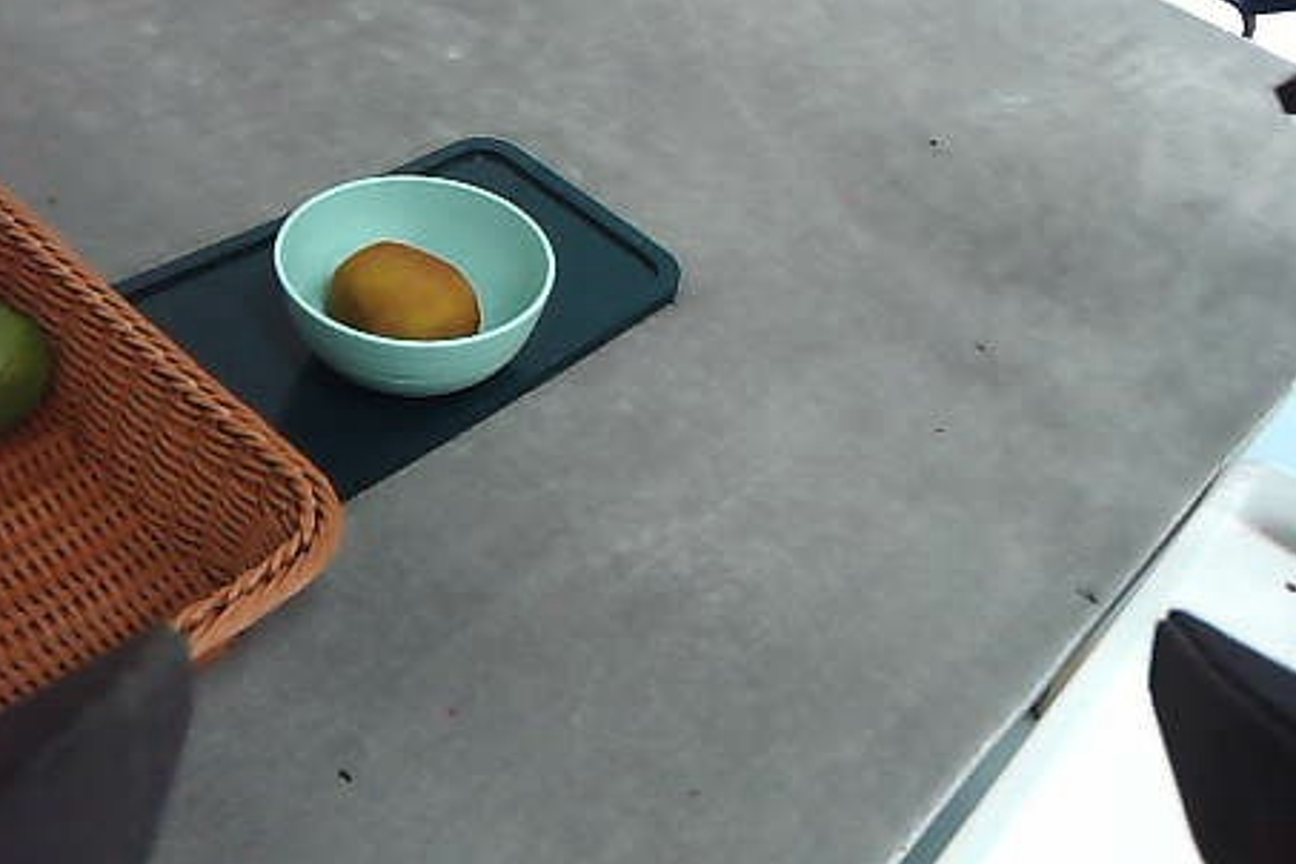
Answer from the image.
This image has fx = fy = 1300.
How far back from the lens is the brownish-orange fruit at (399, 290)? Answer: 22.3 inches
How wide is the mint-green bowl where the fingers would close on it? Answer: 4.6 inches
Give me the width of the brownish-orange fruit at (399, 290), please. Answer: 2.6 inches
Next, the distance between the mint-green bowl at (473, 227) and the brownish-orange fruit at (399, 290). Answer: 2.6 inches
